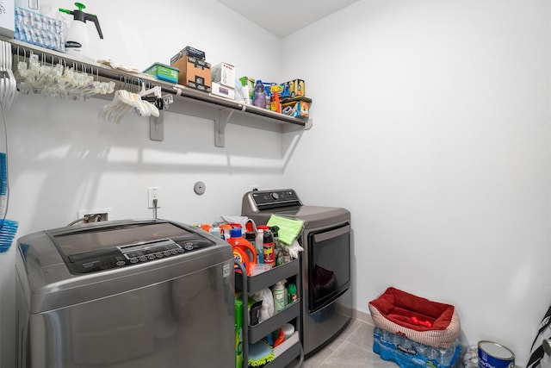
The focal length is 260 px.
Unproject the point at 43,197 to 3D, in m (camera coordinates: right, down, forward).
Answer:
(-1.09, 0.06, 1.20)

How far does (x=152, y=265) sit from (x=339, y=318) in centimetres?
151

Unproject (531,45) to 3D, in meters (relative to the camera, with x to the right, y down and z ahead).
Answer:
(1.37, -0.74, 1.38)

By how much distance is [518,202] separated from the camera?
1.42 metres

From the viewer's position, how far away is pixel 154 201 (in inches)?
61.2

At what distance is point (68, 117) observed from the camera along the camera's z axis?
127 cm

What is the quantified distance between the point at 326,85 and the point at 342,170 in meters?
0.74

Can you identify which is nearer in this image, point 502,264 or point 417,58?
point 502,264

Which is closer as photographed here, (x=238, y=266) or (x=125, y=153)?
(x=238, y=266)

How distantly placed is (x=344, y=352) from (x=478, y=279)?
937 millimetres

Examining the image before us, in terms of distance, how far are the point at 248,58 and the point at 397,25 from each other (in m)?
1.16

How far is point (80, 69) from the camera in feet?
3.59

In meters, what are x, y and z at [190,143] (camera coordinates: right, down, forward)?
(-0.58, -0.28, 1.76)

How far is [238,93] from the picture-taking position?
1.80 meters

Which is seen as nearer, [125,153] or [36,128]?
[36,128]

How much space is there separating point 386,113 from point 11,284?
231cm

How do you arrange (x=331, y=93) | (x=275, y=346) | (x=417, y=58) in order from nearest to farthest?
(x=275, y=346) < (x=417, y=58) < (x=331, y=93)

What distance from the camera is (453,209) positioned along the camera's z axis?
162 centimetres

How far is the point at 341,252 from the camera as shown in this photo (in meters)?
1.83

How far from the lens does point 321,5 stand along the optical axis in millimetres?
2051

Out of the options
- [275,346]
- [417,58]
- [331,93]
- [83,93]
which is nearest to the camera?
[83,93]

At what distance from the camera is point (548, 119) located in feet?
4.40

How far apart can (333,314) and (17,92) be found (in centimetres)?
206
